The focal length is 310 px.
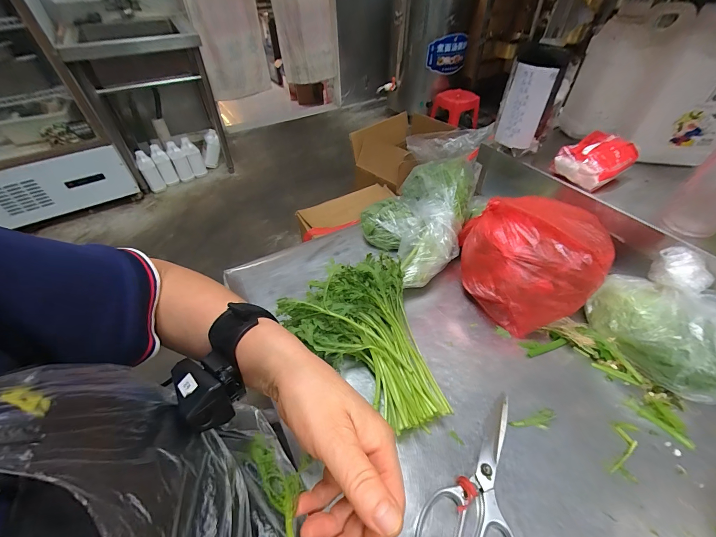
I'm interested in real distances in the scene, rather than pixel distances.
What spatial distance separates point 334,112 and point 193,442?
2757 millimetres

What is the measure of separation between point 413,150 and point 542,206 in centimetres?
96.6

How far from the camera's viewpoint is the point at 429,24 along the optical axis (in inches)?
85.41

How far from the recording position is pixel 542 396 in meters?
0.41

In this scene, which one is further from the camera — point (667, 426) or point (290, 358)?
point (667, 426)

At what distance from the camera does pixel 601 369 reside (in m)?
0.43

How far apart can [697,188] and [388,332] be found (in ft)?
1.53

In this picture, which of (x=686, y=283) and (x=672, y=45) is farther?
(x=672, y=45)

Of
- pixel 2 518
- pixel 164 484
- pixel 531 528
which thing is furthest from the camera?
pixel 531 528

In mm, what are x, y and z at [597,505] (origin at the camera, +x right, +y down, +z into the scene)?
(258, 254, 330)

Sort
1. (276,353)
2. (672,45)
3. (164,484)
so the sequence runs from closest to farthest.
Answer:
(164,484) < (276,353) < (672,45)

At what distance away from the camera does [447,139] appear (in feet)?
4.11

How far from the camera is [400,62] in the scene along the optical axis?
244.2cm

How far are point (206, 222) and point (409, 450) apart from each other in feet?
5.75

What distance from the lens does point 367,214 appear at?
589mm

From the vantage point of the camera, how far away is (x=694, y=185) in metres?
0.42

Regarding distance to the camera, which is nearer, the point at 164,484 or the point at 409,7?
the point at 164,484

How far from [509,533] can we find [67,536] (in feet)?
1.15

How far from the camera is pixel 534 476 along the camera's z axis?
0.35 metres

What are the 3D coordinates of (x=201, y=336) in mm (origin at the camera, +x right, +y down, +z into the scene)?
(-133, 58, 260)

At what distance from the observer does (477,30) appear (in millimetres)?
2060

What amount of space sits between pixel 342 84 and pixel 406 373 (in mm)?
2627

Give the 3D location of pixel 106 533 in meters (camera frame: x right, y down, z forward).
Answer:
(-0.106, 0.112, 0.130)
